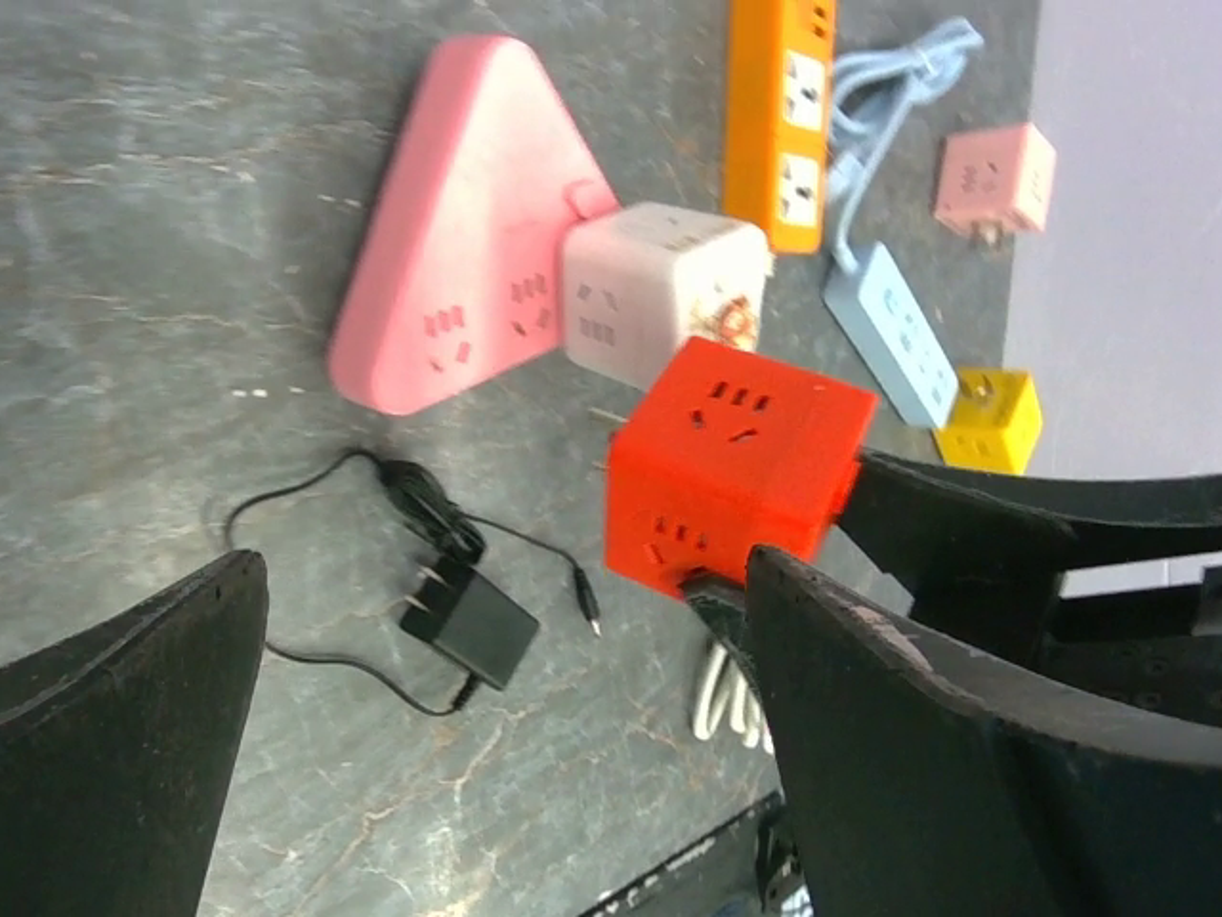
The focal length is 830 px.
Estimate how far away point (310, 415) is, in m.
0.30
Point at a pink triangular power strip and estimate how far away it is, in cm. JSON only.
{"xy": [451, 306], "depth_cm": 29.3}
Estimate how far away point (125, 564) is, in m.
0.27
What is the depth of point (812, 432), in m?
0.22
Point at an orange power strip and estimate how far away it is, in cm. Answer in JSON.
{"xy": [766, 148], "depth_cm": 41.9}
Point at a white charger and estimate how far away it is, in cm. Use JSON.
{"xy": [665, 266], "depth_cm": 28.2}
